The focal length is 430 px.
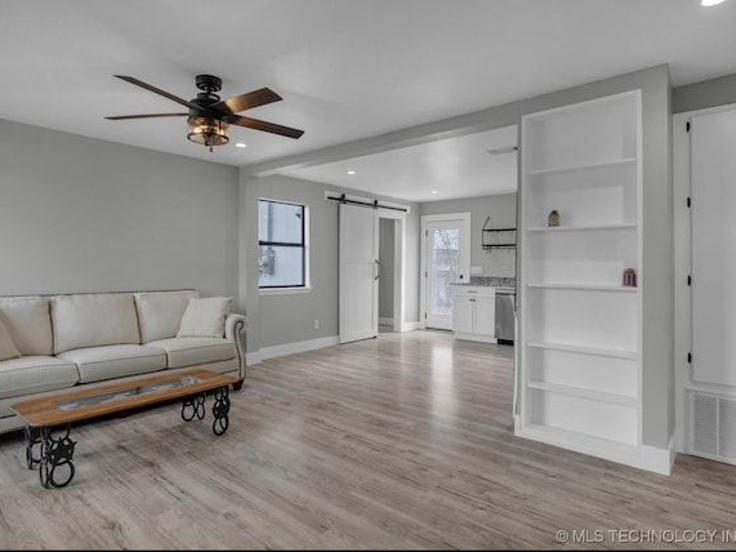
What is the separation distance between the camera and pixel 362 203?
281 inches

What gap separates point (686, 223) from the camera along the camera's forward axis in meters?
2.85

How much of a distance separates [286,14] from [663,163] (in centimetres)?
234

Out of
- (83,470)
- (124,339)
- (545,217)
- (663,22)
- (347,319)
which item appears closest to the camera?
(663,22)

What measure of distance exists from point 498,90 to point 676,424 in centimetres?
261

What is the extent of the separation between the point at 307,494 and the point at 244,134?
3.17 m

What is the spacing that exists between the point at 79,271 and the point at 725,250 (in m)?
5.32

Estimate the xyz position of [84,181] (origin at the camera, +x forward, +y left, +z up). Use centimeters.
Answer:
(424, 275, 92)

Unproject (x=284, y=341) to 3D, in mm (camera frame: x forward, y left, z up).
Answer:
(5993, 1160, -903)

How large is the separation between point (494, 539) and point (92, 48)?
3.38 m

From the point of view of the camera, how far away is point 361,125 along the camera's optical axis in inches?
151

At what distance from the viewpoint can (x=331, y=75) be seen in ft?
9.36

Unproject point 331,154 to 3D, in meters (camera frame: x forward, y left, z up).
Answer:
(4.50, 0.37, 1.27)

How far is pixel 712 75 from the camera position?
2.74 meters

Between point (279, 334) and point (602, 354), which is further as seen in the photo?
point (279, 334)

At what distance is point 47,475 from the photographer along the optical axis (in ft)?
7.89

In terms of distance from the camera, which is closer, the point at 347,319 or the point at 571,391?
the point at 571,391

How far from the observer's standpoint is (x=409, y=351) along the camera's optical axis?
6.30 metres

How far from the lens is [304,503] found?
224 centimetres

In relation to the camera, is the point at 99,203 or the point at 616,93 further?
the point at 99,203

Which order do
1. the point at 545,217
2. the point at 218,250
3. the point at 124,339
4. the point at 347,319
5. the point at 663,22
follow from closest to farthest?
1. the point at 663,22
2. the point at 545,217
3. the point at 124,339
4. the point at 218,250
5. the point at 347,319

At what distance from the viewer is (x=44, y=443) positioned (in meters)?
2.44

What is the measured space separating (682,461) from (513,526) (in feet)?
5.00
